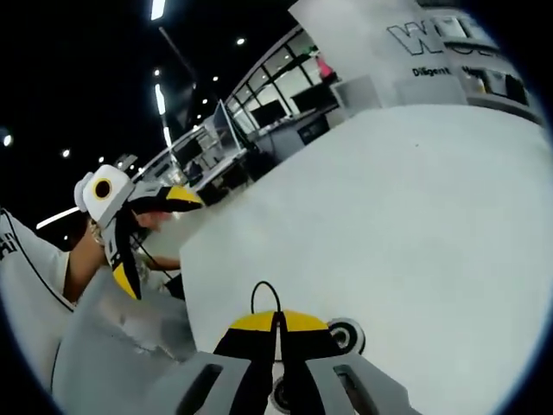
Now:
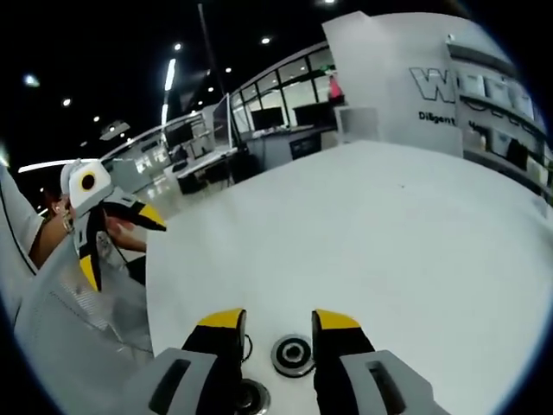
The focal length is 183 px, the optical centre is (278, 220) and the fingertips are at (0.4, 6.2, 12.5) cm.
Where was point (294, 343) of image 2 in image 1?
[339, 328]
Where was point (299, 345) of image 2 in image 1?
[344, 329]
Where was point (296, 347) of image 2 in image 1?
[342, 331]
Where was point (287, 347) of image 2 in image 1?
[332, 334]
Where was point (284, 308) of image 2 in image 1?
[325, 293]
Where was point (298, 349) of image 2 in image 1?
[344, 334]
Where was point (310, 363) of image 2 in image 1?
[357, 347]
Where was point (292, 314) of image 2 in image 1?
[334, 298]
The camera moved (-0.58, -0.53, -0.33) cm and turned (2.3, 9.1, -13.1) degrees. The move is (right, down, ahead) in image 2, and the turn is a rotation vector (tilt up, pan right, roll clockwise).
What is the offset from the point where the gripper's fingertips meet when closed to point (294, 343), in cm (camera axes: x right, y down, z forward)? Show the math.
In image 1: (339, 328)
Lens distortion: too large to triangulate
Estimated depth ≈ 13.9 cm
Right of the camera ≈ 1.4 cm
Down from the camera ≈ 11.2 cm
Offset = (right, down, depth) - fingertips = (1.4, 11.2, 13.9) - (0.4, 6.2, 12.5) = (1.0, 5.0, 1.4) cm
Between the fingers? no
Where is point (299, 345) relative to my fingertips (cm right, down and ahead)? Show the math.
In image 1: (344, 329)
Lens distortion: too large to triangulate
Estimated depth ≈ 13.7 cm
Right of the camera ≈ 1.9 cm
Down from the camera ≈ 11.3 cm
Offset = (right, down, depth) - fingertips = (1.9, 11.3, 13.7) - (0.4, 6.2, 12.5) = (1.5, 5.1, 1.2) cm
Between the fingers? no
